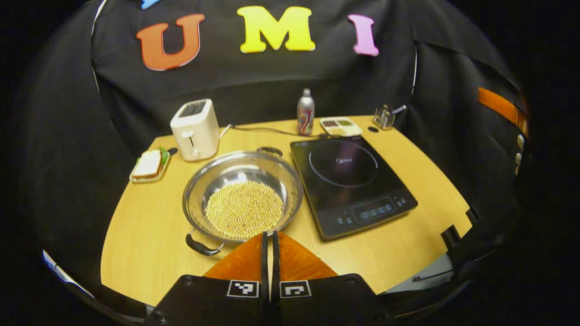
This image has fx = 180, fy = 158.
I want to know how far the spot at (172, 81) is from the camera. 599 mm
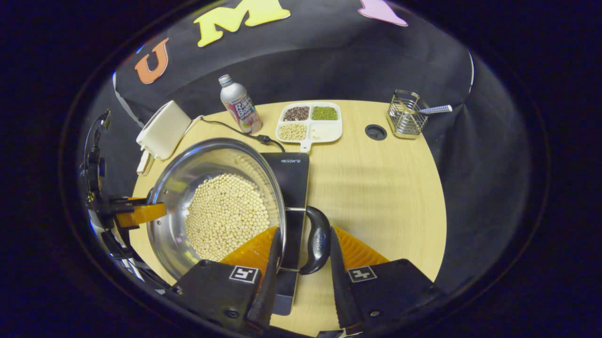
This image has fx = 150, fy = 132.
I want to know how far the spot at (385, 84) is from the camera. 388 mm
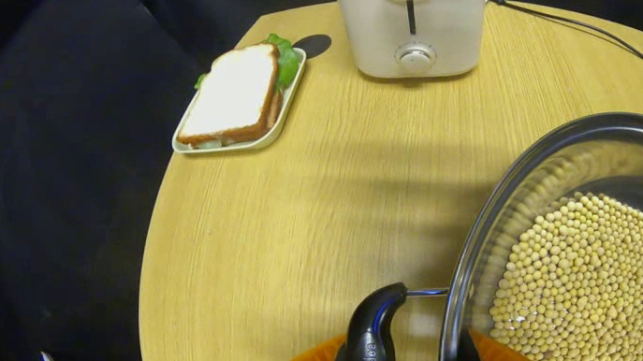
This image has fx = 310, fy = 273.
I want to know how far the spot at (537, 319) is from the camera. 132 mm
